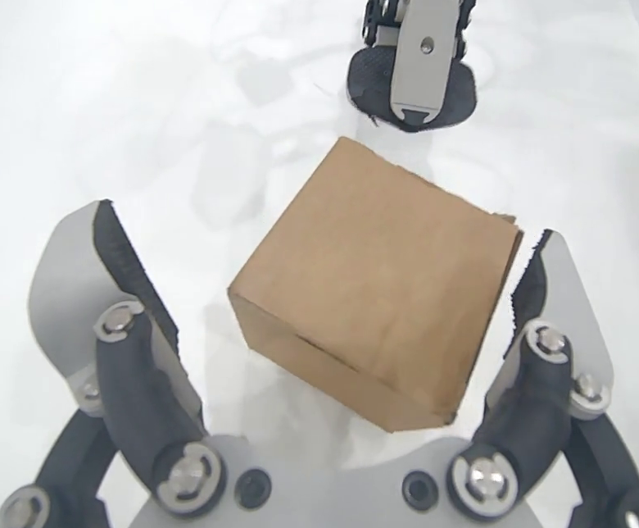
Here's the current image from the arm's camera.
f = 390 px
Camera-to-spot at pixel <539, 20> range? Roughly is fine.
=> 13in or so.
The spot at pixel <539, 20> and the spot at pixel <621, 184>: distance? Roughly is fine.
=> Around 7in.
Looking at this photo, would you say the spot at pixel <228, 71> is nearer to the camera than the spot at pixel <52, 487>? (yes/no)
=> no
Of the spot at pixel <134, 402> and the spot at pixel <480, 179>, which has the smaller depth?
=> Should be the spot at pixel <134, 402>.
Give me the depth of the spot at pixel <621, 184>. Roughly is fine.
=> Around 10in.
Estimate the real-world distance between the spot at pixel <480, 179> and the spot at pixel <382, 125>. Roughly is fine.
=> The distance is about 3in.
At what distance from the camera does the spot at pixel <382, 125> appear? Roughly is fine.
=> Somewhere near 10in.
